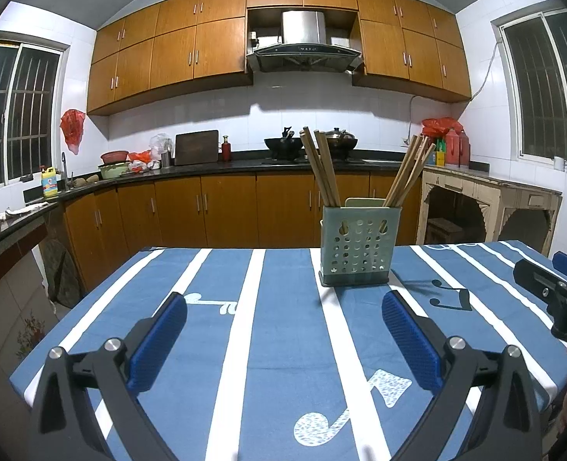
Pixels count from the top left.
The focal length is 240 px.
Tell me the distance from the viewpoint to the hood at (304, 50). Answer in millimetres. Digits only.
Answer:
1351
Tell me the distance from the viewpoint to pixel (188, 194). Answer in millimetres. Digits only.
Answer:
1565
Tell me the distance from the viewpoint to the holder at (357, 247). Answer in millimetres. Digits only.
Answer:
389
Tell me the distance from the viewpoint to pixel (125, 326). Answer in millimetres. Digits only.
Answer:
283
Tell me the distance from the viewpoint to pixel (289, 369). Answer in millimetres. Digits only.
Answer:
241
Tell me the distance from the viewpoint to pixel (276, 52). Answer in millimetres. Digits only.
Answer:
1363
